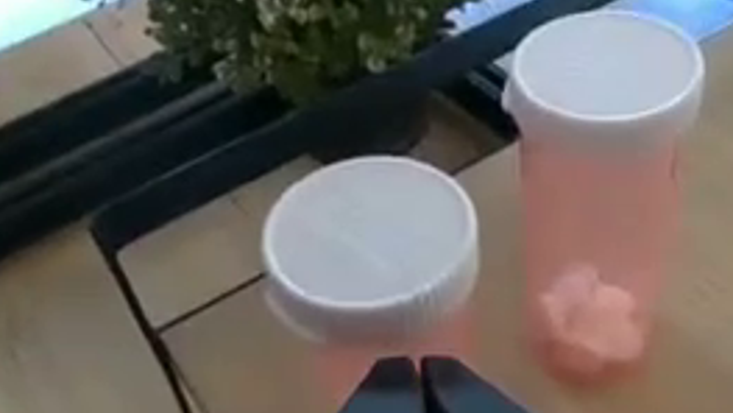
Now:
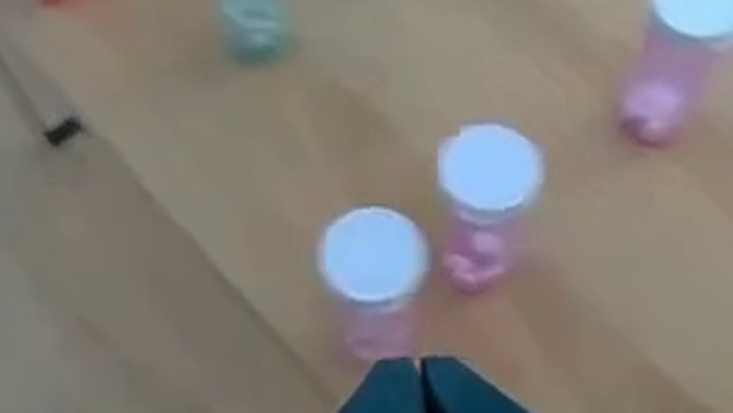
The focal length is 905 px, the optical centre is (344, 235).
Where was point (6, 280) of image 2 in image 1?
out of view
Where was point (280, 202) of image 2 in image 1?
out of view
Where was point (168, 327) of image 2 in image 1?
out of view
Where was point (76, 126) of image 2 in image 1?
out of view
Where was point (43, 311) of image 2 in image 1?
out of view
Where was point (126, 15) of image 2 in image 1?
out of view
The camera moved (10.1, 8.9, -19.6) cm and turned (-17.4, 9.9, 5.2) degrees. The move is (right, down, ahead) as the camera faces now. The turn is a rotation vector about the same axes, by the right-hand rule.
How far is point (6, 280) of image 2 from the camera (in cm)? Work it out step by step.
Same point in image 1: out of view, so can't triangulate
Estimated depth ≈ 46.4 cm
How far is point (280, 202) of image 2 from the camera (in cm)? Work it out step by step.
Same point in image 1: out of view, so can't triangulate
Estimated depth ≈ 30.7 cm
